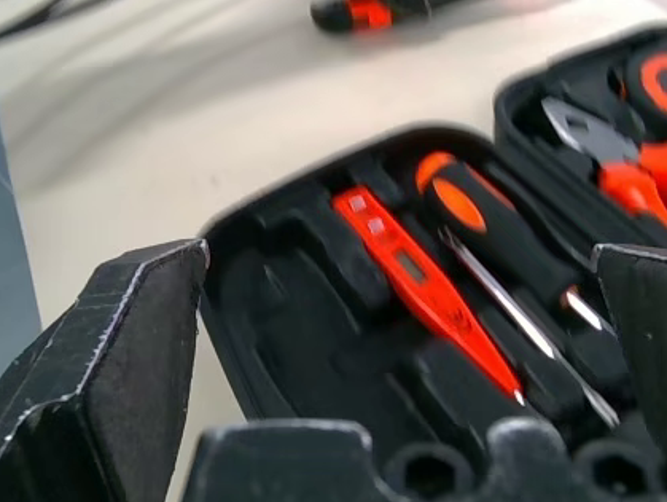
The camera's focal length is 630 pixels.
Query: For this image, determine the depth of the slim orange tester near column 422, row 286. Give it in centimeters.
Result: 23.1
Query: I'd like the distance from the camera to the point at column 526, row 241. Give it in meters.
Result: 0.240
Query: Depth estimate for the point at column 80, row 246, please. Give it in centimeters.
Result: 28.3
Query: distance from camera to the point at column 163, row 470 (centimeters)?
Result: 7.8
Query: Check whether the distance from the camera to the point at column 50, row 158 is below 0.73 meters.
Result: yes
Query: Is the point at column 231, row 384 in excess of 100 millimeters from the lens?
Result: yes
